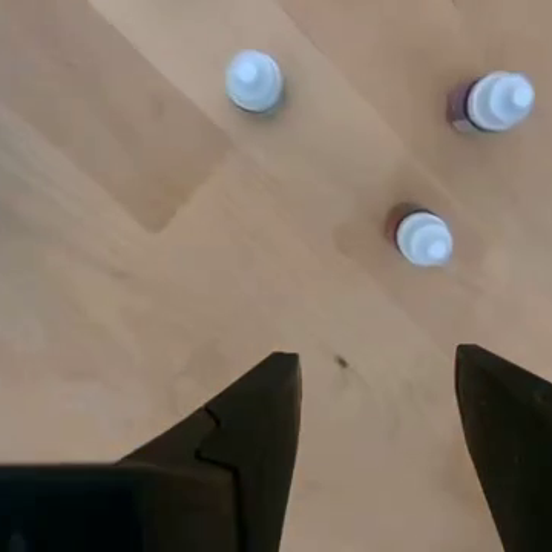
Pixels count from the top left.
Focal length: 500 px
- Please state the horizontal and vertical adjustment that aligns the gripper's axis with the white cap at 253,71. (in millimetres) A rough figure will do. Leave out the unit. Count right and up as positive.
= [-35, 62]
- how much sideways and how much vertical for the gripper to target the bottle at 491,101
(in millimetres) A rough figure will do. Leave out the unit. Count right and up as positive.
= [42, 53]
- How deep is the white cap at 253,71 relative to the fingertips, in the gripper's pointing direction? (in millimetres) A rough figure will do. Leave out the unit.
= 71
